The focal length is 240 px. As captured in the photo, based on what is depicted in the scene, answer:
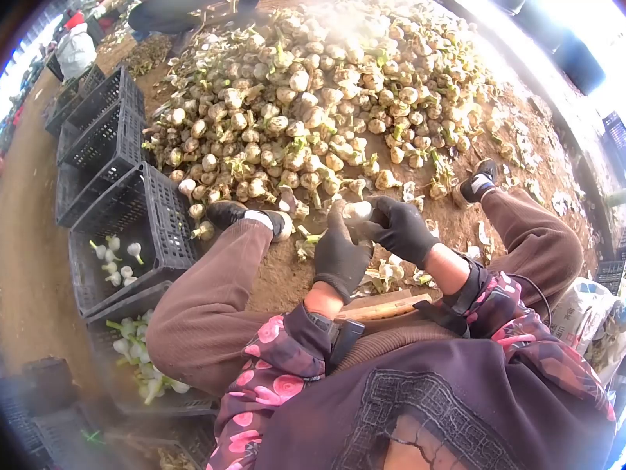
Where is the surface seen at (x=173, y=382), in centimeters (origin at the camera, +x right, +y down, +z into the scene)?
(-40.6, 41.0, 50.3)

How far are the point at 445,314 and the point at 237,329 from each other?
1.073 feet

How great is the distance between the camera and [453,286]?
0.303 metres

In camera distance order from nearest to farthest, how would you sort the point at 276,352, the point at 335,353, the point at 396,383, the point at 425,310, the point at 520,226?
1. the point at 396,383
2. the point at 276,352
3. the point at 335,353
4. the point at 425,310
5. the point at 520,226

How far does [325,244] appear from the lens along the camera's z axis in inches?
13.34

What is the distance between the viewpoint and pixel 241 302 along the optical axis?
0.432m

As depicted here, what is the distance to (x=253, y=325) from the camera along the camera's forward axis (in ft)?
1.214

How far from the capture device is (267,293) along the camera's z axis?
2.087 ft

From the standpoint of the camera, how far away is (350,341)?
1.028 ft

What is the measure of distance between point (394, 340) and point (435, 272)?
11.4 cm

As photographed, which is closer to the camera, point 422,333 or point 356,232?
point 422,333

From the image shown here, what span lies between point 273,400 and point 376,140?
2.336 feet

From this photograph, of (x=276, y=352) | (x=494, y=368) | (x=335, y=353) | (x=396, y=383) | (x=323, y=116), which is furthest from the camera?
(x=323, y=116)

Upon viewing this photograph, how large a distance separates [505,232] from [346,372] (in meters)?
0.510

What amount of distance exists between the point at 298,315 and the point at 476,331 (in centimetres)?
26.3

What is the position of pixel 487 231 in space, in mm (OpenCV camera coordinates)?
(568, -17, 639)

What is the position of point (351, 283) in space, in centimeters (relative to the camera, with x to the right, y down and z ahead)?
(5.1, 6.5, 31.4)

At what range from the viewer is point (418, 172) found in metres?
0.673

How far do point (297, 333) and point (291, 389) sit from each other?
8.3 centimetres

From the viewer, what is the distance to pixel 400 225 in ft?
1.081

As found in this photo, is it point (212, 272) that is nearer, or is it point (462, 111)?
point (212, 272)

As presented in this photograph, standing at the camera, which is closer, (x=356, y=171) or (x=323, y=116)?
(x=323, y=116)

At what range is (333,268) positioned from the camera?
0.321m
